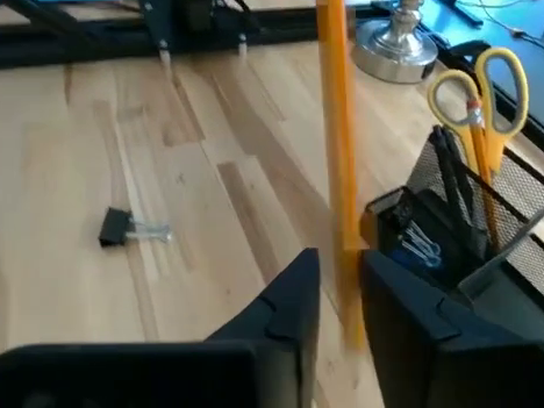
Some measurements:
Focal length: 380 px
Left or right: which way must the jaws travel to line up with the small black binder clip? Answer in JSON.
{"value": "left"}
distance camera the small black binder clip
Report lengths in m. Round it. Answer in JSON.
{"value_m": 0.31}
